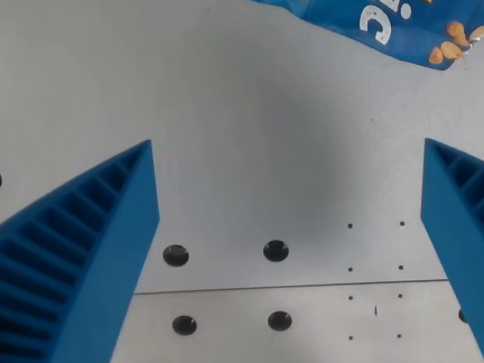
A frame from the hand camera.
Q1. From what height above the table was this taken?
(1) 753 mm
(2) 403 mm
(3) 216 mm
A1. 2

